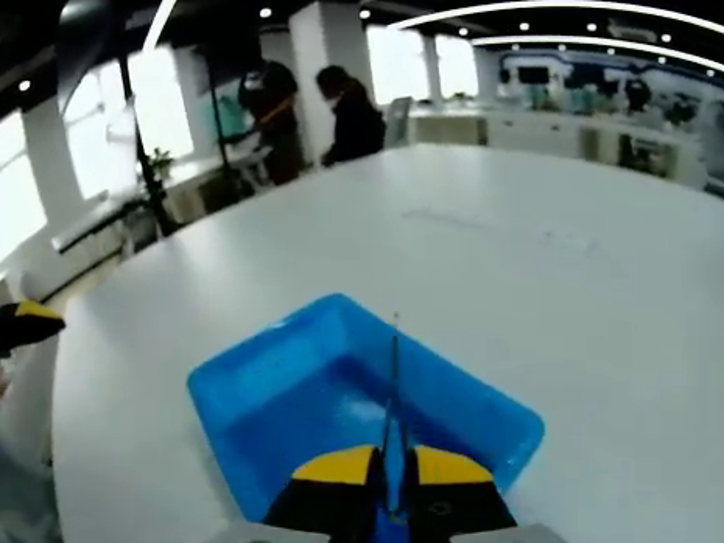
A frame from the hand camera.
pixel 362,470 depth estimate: 8.1 cm
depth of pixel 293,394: 22.2 cm
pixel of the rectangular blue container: 276,400
